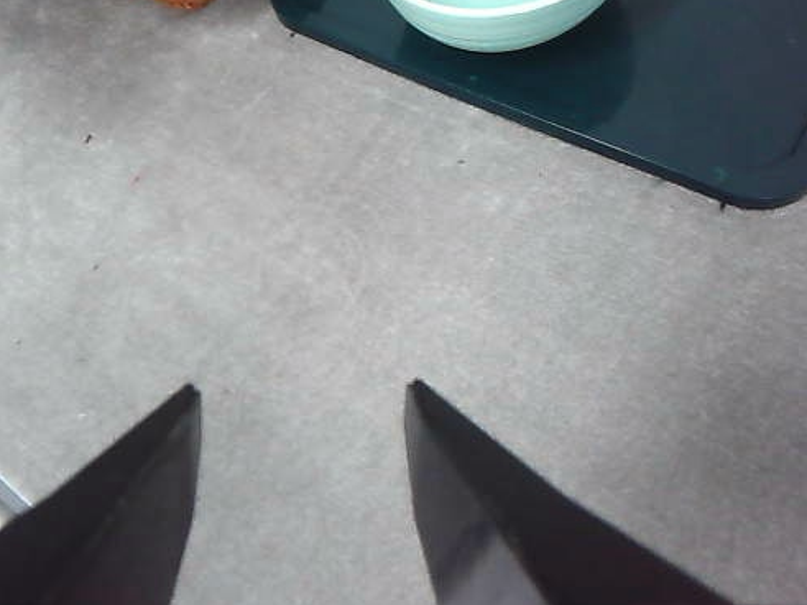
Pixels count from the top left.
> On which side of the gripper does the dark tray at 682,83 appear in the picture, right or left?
right
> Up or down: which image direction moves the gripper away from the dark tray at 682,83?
down
